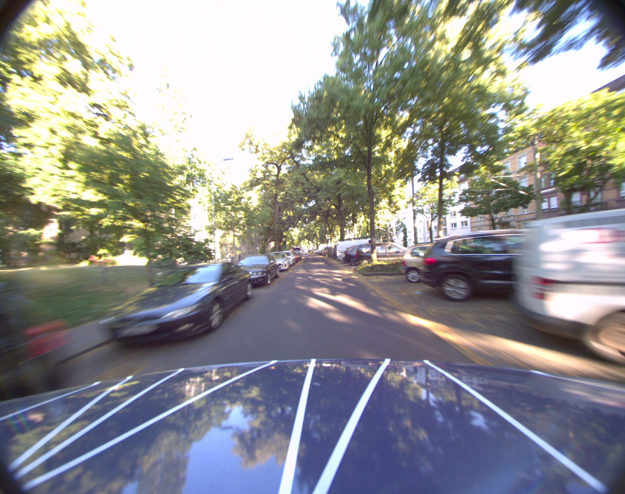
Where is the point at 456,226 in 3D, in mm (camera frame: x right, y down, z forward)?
(33138, -5270, 50934)

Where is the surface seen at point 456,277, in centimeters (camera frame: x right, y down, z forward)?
(349, 67, 535)

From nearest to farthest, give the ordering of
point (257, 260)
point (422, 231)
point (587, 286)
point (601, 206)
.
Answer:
point (587, 286) < point (257, 260) < point (601, 206) < point (422, 231)

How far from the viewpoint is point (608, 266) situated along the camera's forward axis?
2483 millimetres

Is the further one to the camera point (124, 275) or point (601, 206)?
point (601, 206)

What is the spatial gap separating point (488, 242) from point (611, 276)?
288cm

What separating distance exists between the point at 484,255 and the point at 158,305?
7039 mm

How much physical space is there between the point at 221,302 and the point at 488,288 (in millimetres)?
5913

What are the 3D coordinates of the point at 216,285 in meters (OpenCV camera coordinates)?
(-2.21, 0.82, 5.00)

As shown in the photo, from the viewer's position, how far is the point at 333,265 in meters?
19.9

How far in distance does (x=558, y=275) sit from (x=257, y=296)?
7523 millimetres

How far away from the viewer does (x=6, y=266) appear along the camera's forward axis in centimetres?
598

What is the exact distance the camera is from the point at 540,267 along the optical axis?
285cm

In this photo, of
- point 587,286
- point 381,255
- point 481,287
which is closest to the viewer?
point 587,286

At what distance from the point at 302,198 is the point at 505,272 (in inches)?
792

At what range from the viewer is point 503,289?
489 cm

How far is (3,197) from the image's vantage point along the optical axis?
14.0 metres

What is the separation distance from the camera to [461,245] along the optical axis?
542 centimetres

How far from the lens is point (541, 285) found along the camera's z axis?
9.30 feet

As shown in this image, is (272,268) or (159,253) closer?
(272,268)

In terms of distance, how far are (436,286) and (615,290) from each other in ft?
10.6

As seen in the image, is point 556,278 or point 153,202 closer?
point 556,278

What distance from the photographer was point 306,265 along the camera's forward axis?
21094 mm
